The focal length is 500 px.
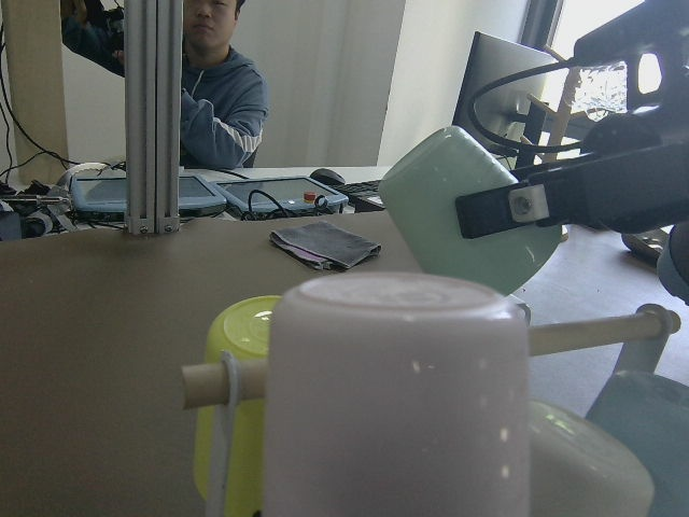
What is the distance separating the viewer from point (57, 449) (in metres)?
0.34

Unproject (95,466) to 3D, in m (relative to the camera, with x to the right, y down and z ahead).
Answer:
(-0.164, 0.135, 0.329)

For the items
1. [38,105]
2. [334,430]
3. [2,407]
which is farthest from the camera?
[38,105]

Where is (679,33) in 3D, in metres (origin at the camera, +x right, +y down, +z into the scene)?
(0.181, -0.123, 0.269)

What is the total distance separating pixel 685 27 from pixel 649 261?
2.504 ft

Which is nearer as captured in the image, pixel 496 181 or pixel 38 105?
pixel 496 181

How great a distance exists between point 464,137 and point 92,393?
0.34m

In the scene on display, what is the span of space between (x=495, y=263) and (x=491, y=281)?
0.41 inches

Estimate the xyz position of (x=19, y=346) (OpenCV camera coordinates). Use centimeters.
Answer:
(-28.1, 7.3, 43.1)

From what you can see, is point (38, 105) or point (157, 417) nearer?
point (157, 417)

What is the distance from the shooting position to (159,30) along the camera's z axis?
595 mm

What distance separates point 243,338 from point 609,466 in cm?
14.6

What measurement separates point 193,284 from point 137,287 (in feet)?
0.20

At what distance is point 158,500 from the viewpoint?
31.3 cm

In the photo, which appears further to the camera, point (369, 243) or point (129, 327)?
point (369, 243)

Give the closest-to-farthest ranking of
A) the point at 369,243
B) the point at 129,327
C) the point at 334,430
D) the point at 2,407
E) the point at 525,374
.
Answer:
the point at 334,430 < the point at 525,374 < the point at 2,407 < the point at 129,327 < the point at 369,243

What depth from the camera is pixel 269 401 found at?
0.475 feet

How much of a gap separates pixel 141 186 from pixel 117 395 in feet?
1.13

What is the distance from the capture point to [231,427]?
0.548ft

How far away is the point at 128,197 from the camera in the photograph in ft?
2.18

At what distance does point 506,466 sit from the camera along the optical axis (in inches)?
6.51

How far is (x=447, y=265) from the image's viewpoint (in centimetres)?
27.7

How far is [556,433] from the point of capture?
0.19 m
